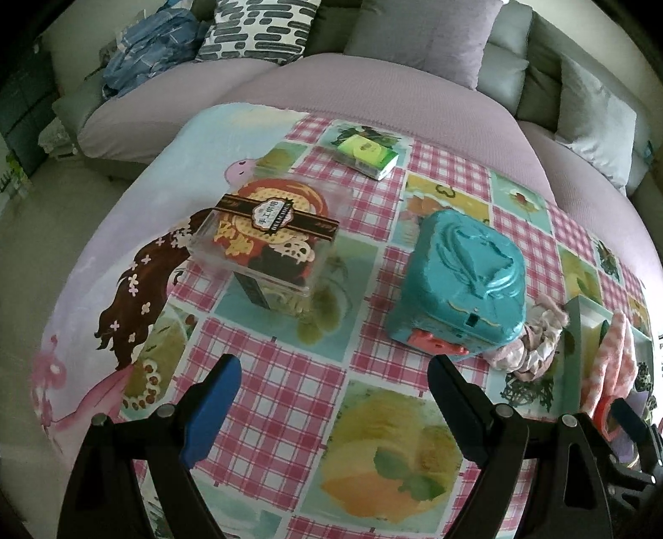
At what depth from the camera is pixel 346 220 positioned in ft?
0.845

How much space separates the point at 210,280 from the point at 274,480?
17.7cm

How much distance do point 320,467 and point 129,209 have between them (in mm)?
352

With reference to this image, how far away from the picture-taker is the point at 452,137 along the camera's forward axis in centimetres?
38.4

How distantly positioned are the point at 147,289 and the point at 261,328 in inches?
4.96

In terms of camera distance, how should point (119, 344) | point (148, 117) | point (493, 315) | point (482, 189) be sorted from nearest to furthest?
point (493, 315), point (119, 344), point (482, 189), point (148, 117)

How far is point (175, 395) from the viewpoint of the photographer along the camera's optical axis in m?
0.164

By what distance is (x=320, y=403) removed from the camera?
0.173m

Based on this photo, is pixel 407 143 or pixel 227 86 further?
pixel 227 86

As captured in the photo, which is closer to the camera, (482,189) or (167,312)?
(167,312)

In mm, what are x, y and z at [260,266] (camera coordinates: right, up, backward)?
(-45, 2, -161)

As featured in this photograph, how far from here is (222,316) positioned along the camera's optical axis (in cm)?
20.2

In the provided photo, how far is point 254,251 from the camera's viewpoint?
6.53 inches

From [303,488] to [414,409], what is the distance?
10.5 centimetres

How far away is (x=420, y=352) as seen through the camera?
0.642 feet

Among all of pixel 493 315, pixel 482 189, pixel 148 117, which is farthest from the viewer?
pixel 148 117

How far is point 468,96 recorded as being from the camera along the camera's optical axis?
52.2 cm

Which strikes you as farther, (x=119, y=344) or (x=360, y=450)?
(x=119, y=344)

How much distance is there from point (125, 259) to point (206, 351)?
142 mm

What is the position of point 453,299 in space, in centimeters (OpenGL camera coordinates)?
(6.4, -1.5, -12.6)

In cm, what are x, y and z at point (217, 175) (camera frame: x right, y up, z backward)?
(-13.9, 11.7, -28.3)

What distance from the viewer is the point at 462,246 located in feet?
0.456

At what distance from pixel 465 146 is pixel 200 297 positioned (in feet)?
1.494
